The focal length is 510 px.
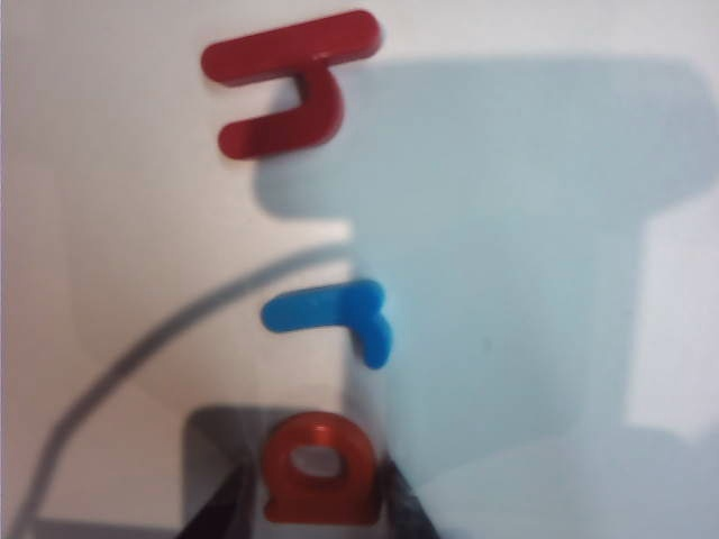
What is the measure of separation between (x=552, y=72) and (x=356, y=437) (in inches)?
2.86

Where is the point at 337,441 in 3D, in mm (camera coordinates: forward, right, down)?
(97, -5, 33)

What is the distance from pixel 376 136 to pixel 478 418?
0.177 ft

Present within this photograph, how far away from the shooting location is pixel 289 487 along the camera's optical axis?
100 mm

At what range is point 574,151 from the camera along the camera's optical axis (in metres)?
0.085

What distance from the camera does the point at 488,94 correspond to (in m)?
0.085

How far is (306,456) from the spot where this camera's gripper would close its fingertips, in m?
0.006

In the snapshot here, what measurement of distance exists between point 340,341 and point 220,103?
0.047 metres

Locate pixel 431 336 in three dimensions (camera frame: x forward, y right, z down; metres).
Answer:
(0.093, 0.012, 0.012)

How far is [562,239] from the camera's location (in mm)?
87

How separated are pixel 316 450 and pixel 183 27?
81mm

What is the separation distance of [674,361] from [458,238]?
4.3cm

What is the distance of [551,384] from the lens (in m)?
0.092

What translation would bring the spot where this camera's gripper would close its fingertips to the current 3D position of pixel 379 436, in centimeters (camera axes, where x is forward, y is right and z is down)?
(0.1, 1.1, -0.5)

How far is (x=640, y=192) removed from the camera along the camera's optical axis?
85 mm

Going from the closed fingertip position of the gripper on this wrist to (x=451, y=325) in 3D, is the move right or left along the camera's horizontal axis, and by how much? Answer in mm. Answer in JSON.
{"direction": "right", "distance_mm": 24}

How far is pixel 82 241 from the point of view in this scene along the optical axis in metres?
0.096

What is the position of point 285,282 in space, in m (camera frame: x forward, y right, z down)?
(0.093, -0.015, 0.003)

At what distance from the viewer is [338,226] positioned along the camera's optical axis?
0.091 metres

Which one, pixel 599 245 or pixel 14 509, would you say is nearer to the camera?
pixel 599 245

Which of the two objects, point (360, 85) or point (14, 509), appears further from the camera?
point (14, 509)

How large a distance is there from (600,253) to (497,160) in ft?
0.078

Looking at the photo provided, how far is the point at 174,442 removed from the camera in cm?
10.1
